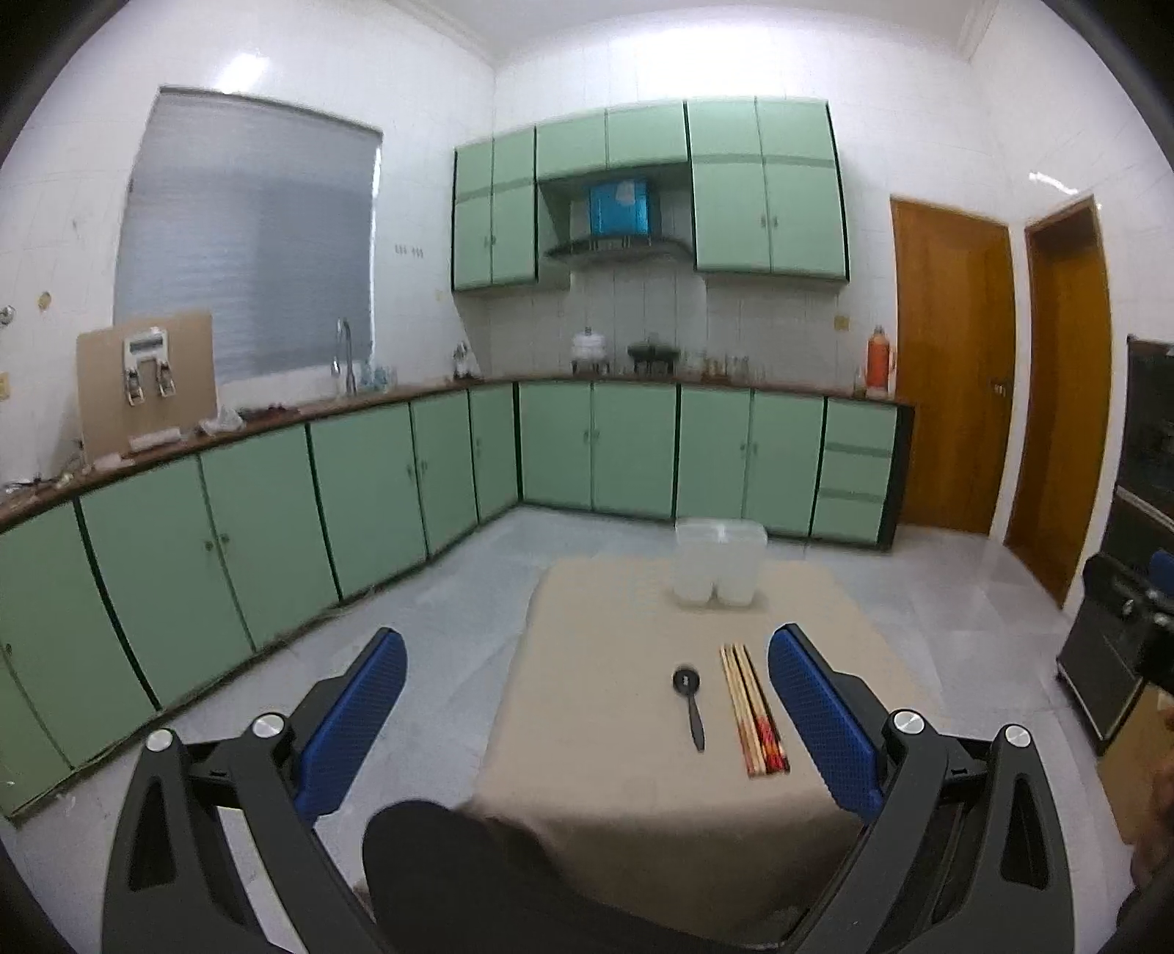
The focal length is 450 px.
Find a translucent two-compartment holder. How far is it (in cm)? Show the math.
Location: (720, 562)
Opposite edges: (716, 599), (723, 519)
Size in pixels = √((723 − 716)² + (599 − 519)²) = 80 px
Real size ≈ 13.9 cm
Depth = focal length × real size ÷ size in pixels = 450 × 13.9 ÷ 80 = 78.2 cm
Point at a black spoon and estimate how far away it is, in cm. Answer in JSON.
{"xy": [688, 687], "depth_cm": 53.0}
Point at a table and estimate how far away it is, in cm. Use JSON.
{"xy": [624, 793], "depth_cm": 38.4}
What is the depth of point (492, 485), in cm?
242.6
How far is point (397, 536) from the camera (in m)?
1.771
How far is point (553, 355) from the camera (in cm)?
293.6
